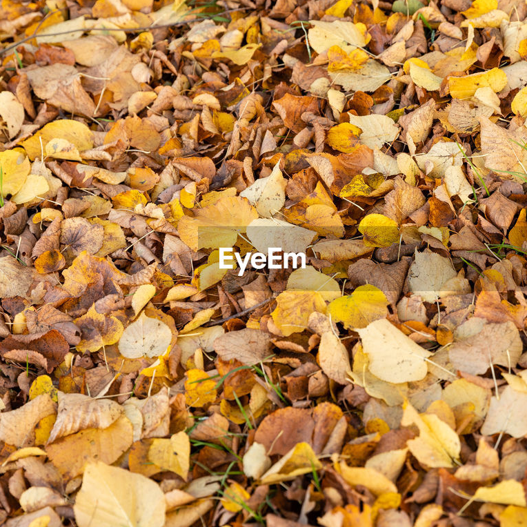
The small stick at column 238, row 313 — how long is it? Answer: 5.1 cm
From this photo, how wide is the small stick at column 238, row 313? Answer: 0.3 cm
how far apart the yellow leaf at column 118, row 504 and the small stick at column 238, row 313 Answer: 15.1 cm
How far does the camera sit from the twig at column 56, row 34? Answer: 81.1 cm
